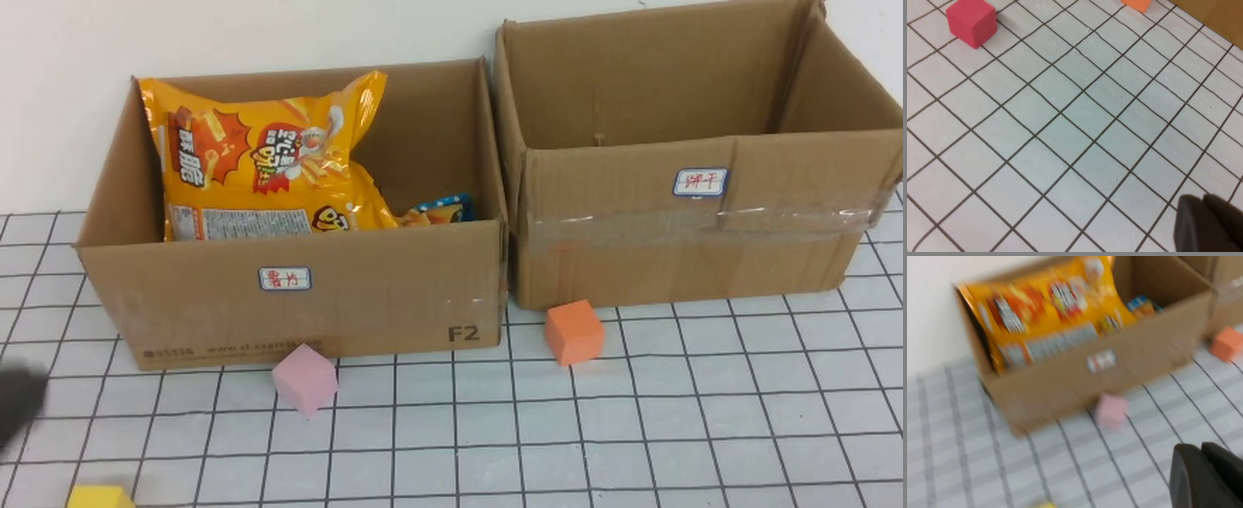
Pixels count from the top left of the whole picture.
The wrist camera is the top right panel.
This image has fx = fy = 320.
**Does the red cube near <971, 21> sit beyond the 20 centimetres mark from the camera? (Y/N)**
Y

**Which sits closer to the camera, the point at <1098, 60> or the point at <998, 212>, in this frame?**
point at <998, 212>

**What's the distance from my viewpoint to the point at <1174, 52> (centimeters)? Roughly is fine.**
41

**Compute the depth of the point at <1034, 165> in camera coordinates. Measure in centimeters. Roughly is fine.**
31

